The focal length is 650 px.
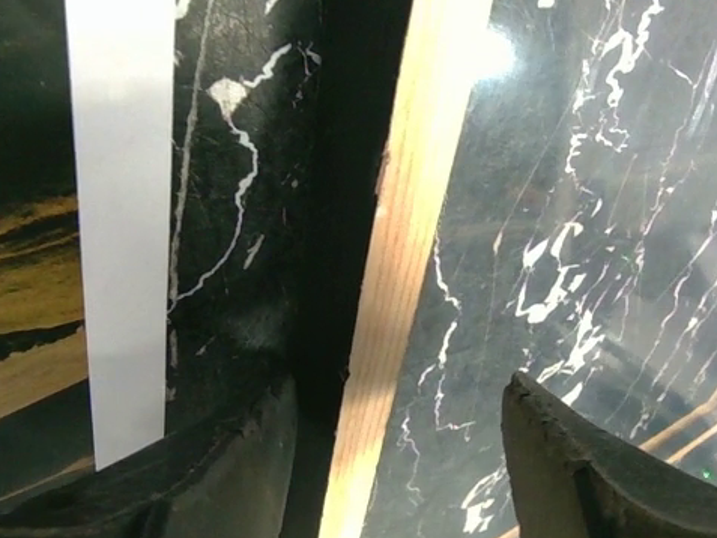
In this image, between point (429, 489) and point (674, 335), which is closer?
point (429, 489)

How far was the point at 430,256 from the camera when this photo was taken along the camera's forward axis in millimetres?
154

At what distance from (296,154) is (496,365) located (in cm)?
12.2

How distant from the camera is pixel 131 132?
3.71 inches

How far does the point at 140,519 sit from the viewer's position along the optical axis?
0.217 ft

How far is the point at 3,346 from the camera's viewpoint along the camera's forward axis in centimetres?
9.9

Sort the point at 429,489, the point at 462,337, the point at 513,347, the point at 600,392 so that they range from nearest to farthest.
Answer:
the point at 462,337 < the point at 513,347 < the point at 429,489 < the point at 600,392

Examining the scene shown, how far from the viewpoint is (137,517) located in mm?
66

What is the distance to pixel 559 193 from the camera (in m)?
0.169

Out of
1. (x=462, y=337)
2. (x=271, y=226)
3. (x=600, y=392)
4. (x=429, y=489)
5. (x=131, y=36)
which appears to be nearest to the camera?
(x=131, y=36)

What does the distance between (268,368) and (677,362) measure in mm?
266

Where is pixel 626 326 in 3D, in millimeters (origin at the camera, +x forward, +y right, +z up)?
(255, 109, -23)

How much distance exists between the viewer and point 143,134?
0.096 meters

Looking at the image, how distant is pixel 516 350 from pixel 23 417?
0.148 meters

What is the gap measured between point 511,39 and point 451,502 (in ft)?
0.640

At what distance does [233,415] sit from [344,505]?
7.5 centimetres

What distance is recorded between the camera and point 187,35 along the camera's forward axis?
93 mm

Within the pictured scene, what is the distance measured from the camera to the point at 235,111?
104 mm

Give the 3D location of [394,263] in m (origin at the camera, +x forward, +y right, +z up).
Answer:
(0.130, 0.008, 0.001)

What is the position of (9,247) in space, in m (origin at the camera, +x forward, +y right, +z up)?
(0.092, -0.047, 0.003)

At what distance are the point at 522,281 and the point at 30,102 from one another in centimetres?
13.7

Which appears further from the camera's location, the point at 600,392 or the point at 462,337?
the point at 600,392
